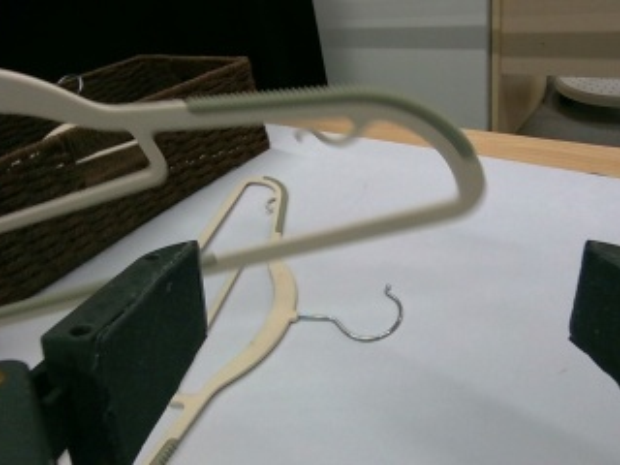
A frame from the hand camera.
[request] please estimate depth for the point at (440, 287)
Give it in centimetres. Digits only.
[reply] 30.8
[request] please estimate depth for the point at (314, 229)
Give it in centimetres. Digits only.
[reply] 40.5
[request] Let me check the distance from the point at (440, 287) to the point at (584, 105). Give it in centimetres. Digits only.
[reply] 184.8
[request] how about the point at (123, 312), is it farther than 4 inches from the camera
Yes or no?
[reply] No.
